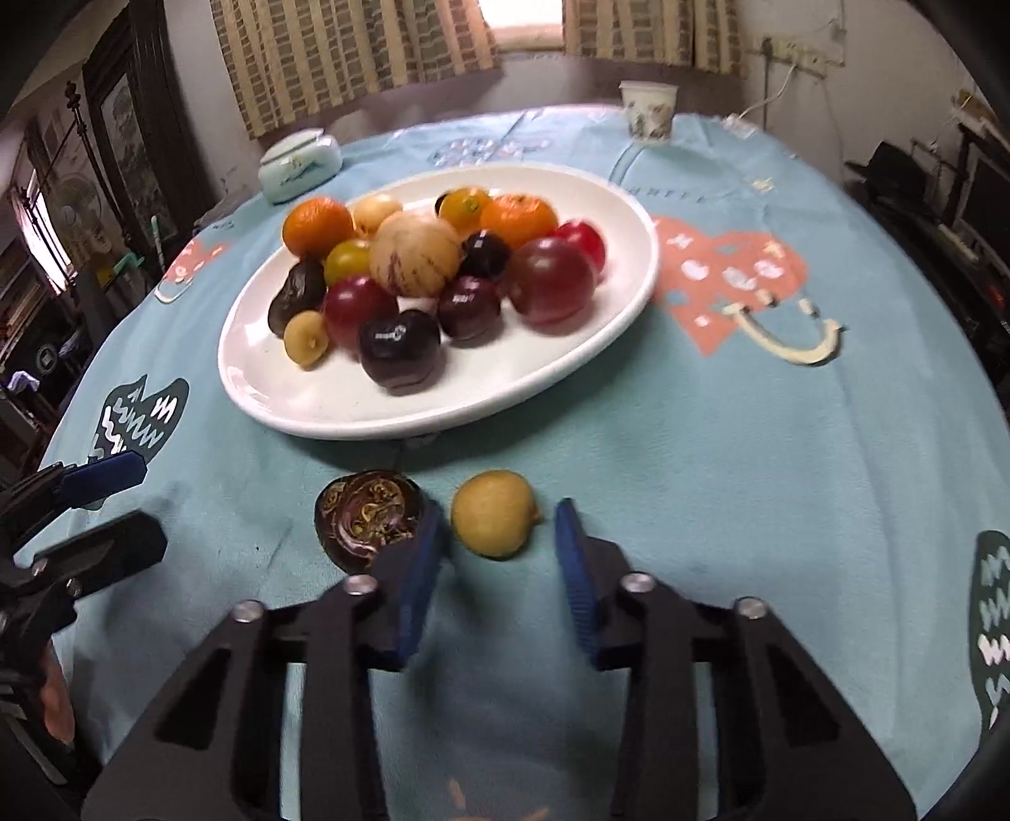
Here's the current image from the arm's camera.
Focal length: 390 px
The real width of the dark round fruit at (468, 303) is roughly 2.8 cm.
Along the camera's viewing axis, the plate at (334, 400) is 17.1 cm out.
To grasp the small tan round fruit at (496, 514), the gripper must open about 2.6 cm.
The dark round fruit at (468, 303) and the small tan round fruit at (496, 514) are 9.5 cm apart.
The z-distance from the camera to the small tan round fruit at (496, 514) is 11.3 cm.
